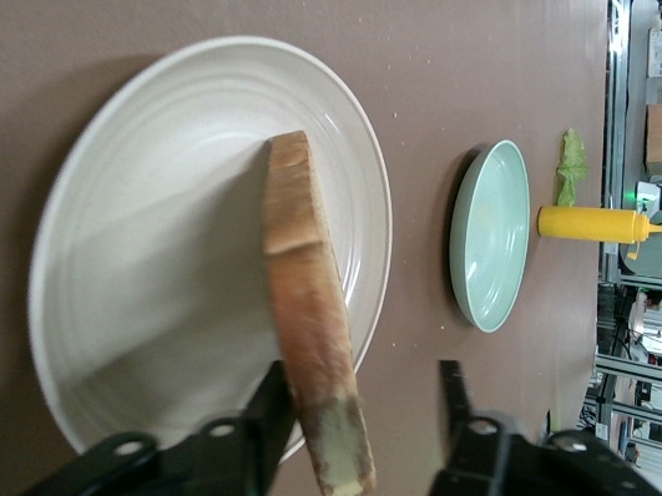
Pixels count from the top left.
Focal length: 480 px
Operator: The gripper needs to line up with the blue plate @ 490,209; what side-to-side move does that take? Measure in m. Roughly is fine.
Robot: The off-center distance of the blue plate @ 490,209 from the gripper centerline is 0.11 m to the right.
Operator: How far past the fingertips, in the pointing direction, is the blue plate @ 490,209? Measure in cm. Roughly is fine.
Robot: Along where the gripper points, the separation between its tips and the blue plate @ 490,209 is 36 cm.
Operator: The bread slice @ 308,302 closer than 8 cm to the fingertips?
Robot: yes
